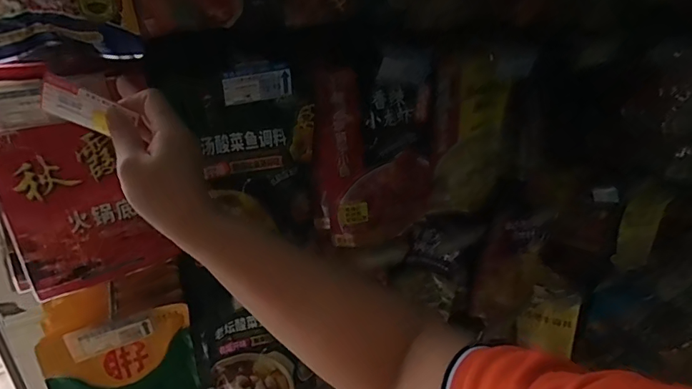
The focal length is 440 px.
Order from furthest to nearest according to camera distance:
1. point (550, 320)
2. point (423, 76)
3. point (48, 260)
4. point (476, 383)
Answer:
point (550, 320) → point (423, 76) → point (48, 260) → point (476, 383)

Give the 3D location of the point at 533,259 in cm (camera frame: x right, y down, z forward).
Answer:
(41.8, 14.4, 98.7)

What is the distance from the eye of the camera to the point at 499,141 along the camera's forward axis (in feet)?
2.611

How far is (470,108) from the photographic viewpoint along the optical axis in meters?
0.707

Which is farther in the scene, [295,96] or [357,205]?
[357,205]

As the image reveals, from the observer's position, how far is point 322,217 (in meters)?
0.711

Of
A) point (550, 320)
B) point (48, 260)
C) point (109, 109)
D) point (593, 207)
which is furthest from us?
point (550, 320)

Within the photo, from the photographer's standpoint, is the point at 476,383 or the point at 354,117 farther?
the point at 354,117

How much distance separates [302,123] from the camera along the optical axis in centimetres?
59.8

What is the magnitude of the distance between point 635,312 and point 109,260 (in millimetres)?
1579

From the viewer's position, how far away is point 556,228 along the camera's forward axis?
1097 mm

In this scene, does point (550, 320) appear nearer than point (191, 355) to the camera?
No

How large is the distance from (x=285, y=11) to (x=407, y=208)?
34.4cm

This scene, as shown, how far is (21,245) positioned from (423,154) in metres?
0.536

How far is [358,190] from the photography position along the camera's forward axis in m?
0.654

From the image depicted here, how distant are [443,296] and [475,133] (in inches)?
13.82

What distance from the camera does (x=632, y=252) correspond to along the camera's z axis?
3.831 feet

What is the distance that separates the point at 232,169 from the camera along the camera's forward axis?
0.576m

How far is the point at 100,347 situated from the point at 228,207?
0.761 ft

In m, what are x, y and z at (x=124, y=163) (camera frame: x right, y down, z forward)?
(-0.174, -0.024, 0.348)

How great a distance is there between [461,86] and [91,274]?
573 mm

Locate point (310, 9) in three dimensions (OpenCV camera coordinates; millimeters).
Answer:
(-41, -217, 520)

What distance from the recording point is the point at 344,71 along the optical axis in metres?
0.576
